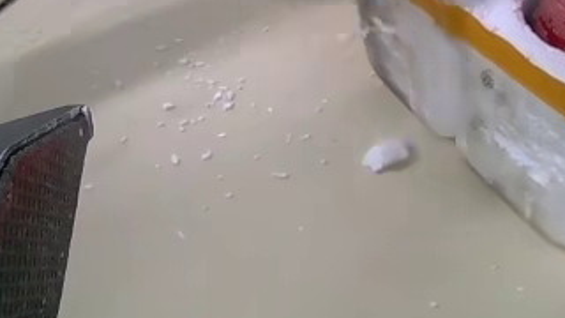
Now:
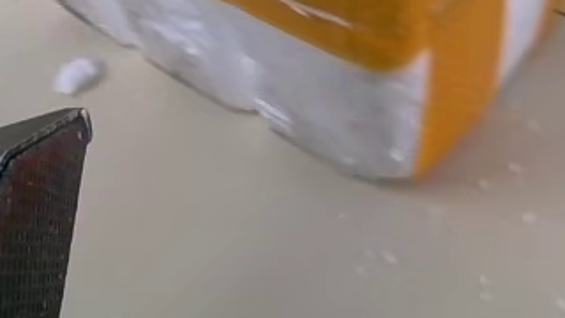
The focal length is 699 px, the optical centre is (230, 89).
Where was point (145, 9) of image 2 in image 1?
[500, 124]
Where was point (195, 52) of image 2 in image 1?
[541, 181]
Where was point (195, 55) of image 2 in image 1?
[539, 184]
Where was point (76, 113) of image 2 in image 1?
on the gripper
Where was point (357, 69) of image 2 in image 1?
out of view
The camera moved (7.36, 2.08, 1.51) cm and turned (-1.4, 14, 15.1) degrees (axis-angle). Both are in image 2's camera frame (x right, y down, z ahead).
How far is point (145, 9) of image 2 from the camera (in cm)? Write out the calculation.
Match in image 1: (500, 124)
Lens distortion: small
Corrected for the turn = (500, 124) rotated by (1.4, -14, -15.1) degrees = (317, 60)
Parallax in x = 317 − 145 = 172 px
Pixels from centre = 317 − 230 = 87 px
Depth = (focal length × move right − pixels from centre × move ahead) / parallax = (699 × 7.36 − 87 × 1.51) / 172 = (5144.64 − 131.37) / 172 = 5013.27 / 172 = 29.1 cm
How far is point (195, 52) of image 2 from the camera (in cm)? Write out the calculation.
Match in image 1: (541, 181)
Lens distortion: small
Corrected for the turn = (541, 181) rotated by (1.4, -14, -15.1) degrees = (364, 101)
Parallax in x = 364 − 195 = 169 px
Pixels from centre = 364 − 230 = 134 px
Depth = (focal length × move right − pixels from centre × move ahead) / parallax = (699 × 7.36 − 134 × 1.51) / 169 = (5144.64 − 202.34) / 169 = 4942.3 / 169 = 29.2 cm
